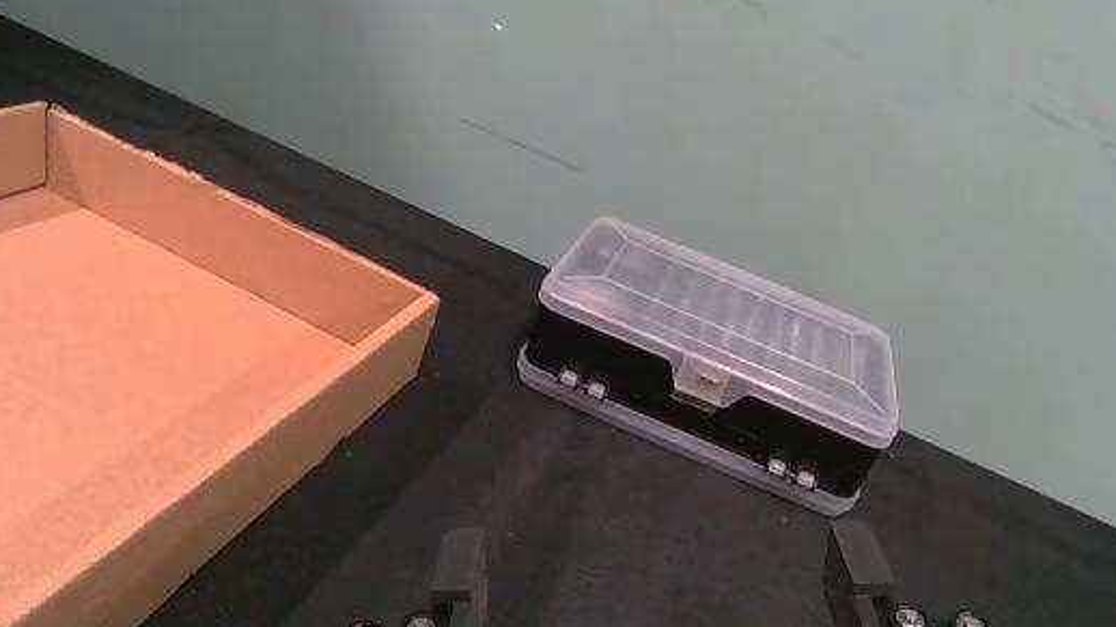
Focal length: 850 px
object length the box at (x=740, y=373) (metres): 0.15
